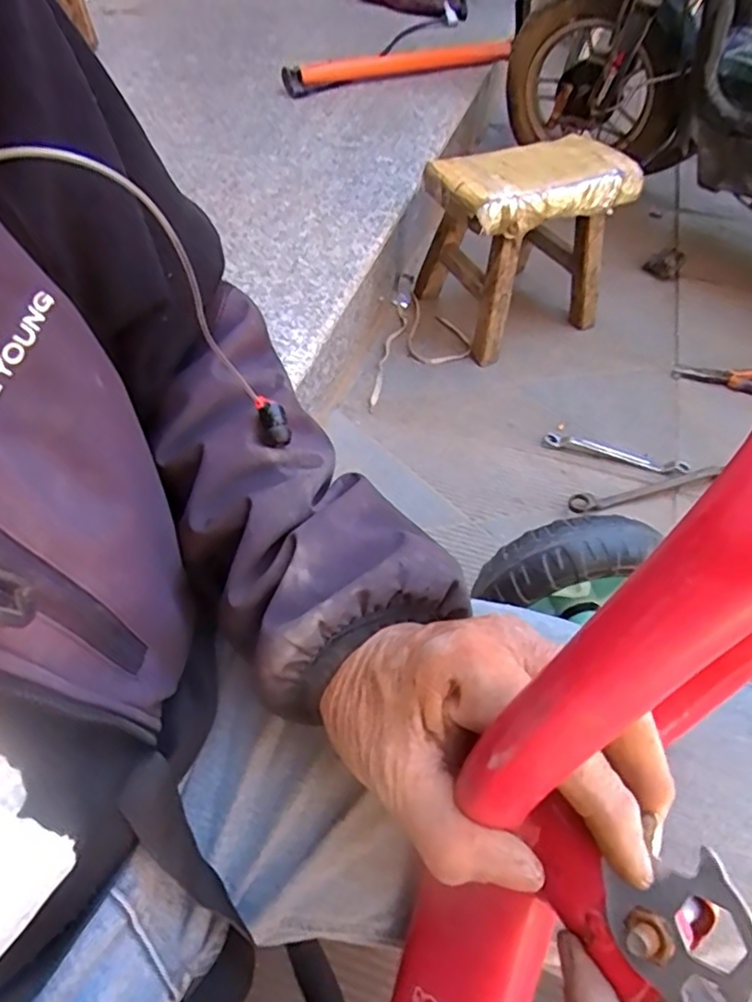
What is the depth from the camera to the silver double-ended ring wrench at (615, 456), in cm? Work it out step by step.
Edge pixels: (543, 437), (686, 472)
Real span across the line of sight ≈ 20.9 cm
Span in the image = √((686 − 543)² + (472 − 437)²) = 147 px
Focal length ≈ 630 px
Depth = focal length × real span ÷ span in the image = 630 × 20.9 ÷ 147 = 89.6 cm
